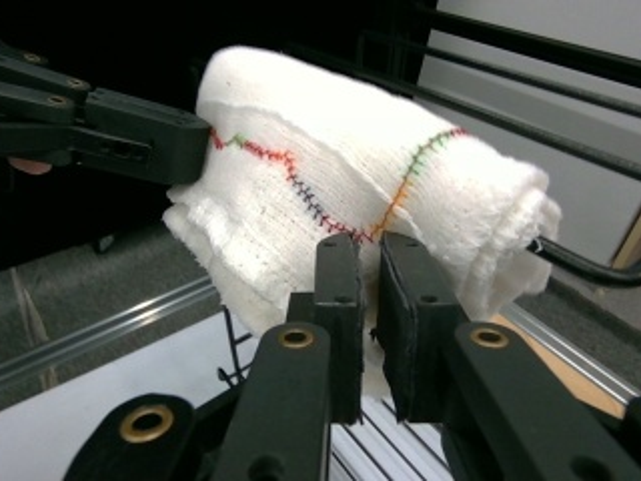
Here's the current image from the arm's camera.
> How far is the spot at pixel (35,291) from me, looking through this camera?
1.33 m
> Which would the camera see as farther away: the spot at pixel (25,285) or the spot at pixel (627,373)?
The spot at pixel (25,285)
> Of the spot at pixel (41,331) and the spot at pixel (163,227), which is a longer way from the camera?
The spot at pixel (163,227)
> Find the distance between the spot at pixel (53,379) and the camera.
1.11 m
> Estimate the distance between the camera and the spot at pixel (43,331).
1.21 m
